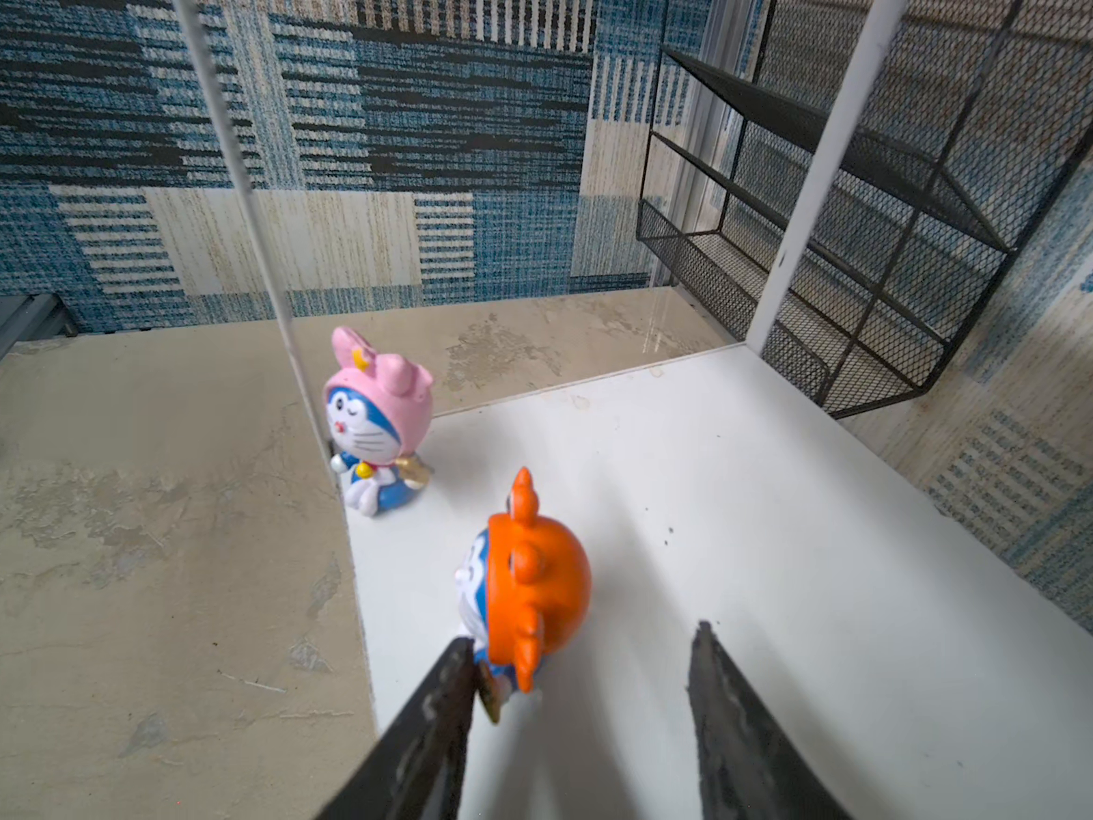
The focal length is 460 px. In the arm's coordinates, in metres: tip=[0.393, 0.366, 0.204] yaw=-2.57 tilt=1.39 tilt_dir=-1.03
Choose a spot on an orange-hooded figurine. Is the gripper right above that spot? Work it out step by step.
Orange-hooded figurine: at (525, 573)
Going straight down, the gripper lands at: (565, 719)
Error right in the image ≈ -0.013 m
Error up in the image ≈ 0.006 m
Image right, in the arm's axes = (cos(yaw), sin(yaw)) = (cos(-2.57), sin(-2.57)) = (-0.841, -0.541)
Image up, in the arm's axes = (-sin(yaw), cos(yaw)) = (0.541, -0.841)
Move = error right × image right + error up × image up = -0.013 × (-0.841, -0.541) + 0.006 × (0.541, -0.841) = (0.014, 0.002) m
New position = tip + move = (0.393, 0.366) + (0.014, 0.002) = (0.407, 0.368) m
Distance to move = √(0.014² + 0.002²) = 0.014 m
Lined up (within 0.02 m)? 0.014 < 0.02, so yes
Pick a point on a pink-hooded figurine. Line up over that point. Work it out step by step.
Pink-hooded figurine: at (380, 388)
Going straight down, the gripper lands at: (565, 719)
Error right in the image ≈ -0.055 m
Error up in the image ≈ 0.055 m
Image right, in the arm's axes = (cos(yaw), sin(yaw)) = (cos(-2.57), sin(-2.57)) = (-0.841, -0.541)
Image up, in the arm's axes = (-sin(yaw), cos(yaw)) = (0.541, -0.841)
Move = error right × image right + error up × image up = -0.055 × (-0.841, -0.541) + 0.055 × (0.541, -0.841) = (0.076, -0.016) m
New position = tip + move = (0.393, 0.366) + (0.076, -0.016) = (0.469, 0.350) m
Distance to move = √(0.076² + (-0.016)²) = 0.078 m
Lined up before moving (within 0.02 m)? 0.078 ≥ 0.02, so no
